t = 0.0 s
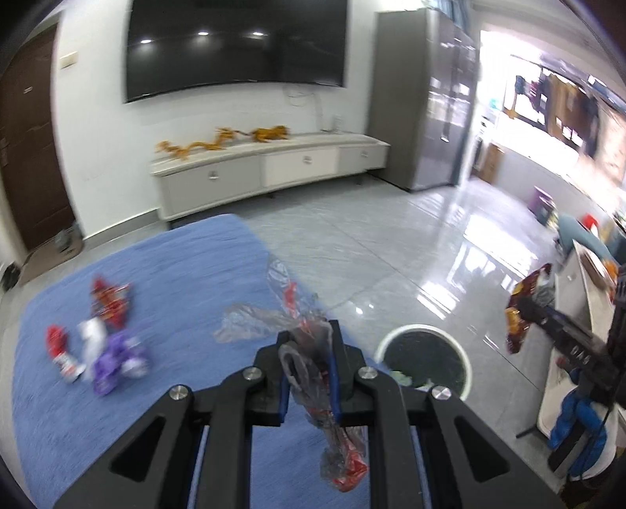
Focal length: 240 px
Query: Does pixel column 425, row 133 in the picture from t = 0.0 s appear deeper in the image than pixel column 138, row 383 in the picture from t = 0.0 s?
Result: Yes
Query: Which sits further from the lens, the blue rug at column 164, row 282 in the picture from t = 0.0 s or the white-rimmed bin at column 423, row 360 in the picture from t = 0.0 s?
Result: The white-rimmed bin
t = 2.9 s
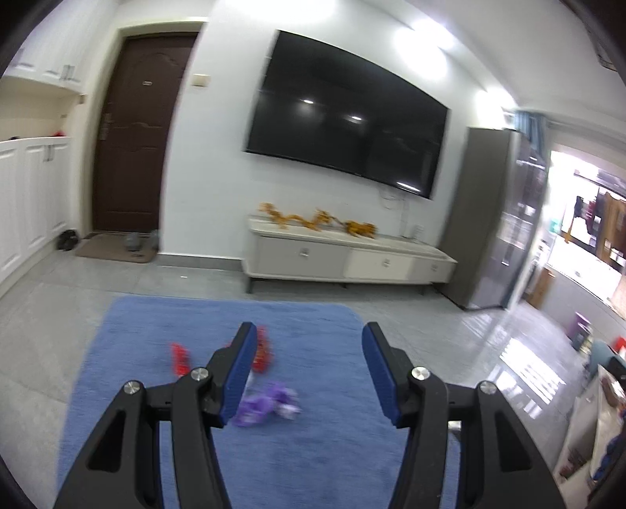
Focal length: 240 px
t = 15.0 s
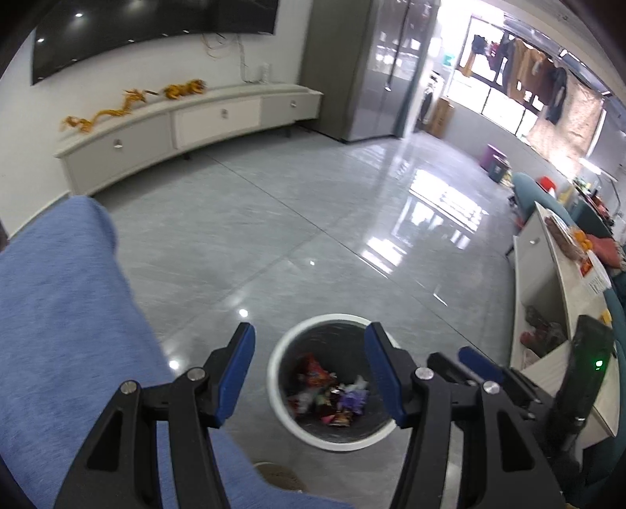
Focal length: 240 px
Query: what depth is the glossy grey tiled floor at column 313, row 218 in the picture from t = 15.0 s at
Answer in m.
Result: 1.08 meters
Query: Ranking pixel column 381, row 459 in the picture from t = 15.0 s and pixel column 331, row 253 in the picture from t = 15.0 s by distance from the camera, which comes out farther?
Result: Pixel column 331, row 253 in the picture from t = 15.0 s
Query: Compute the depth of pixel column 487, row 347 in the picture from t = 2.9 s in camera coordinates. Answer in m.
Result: 1.40 meters
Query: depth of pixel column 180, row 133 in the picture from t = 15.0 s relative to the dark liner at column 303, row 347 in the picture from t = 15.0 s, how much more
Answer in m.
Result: 0.58 meters
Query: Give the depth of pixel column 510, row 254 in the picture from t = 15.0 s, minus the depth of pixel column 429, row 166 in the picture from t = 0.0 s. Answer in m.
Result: -0.66 meters
